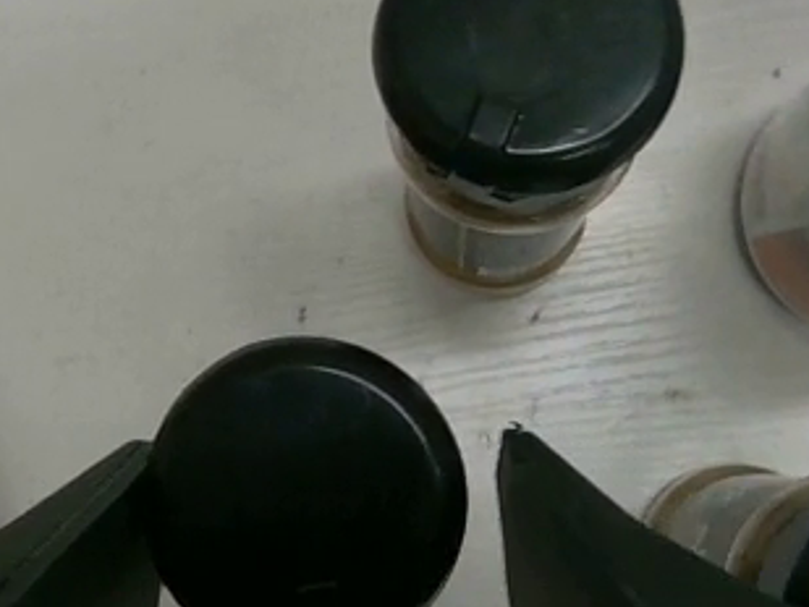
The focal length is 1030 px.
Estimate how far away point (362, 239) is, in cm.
23.8
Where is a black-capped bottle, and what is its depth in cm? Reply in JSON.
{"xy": [305, 529], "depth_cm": 12.6}
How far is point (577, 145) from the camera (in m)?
0.132
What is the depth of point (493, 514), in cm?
22.9
